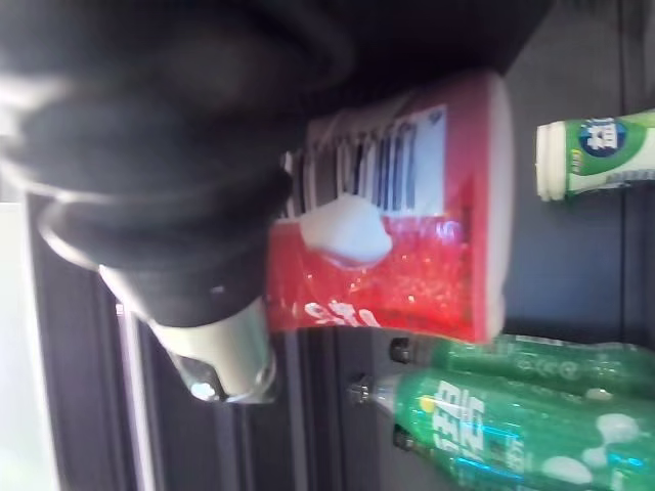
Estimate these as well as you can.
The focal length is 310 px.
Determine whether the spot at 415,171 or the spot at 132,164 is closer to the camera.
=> the spot at 132,164
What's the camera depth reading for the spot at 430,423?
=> 8.9 inches
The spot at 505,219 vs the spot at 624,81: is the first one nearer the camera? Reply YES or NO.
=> YES
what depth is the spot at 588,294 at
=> 11.2 inches
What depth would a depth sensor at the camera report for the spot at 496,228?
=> 3.1 inches
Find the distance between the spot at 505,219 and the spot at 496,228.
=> 0.1 inches
